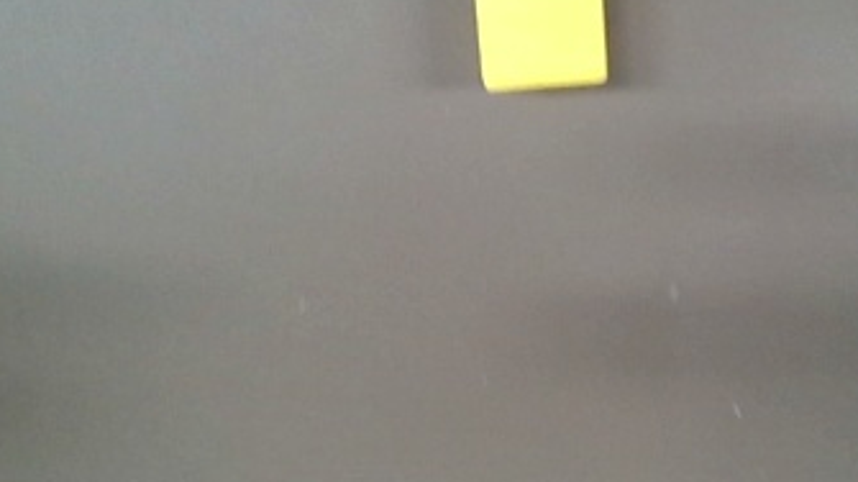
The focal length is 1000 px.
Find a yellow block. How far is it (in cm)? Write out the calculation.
Pixel: (539, 21)
Endpoints: (476, 26), (609, 19)
Apparent size = √((609 - 476)² + (26 - 19)²) = 133 px
Real size ≈ 5.2 cm
Depth = focal length · real size / apparent size = 1000 · 5.2 / 133 = 39.1 cm
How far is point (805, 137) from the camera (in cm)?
44.8
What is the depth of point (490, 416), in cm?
47.1
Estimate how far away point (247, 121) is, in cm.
44.2
